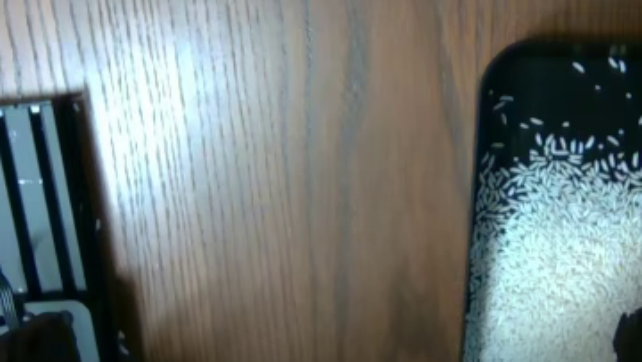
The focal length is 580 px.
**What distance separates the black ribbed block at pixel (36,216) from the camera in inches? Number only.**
12.4

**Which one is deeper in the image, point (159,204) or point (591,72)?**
point (159,204)

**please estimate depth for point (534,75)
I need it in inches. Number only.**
11.2

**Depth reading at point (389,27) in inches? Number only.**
11.3

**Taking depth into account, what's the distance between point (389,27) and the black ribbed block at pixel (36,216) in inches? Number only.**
8.3

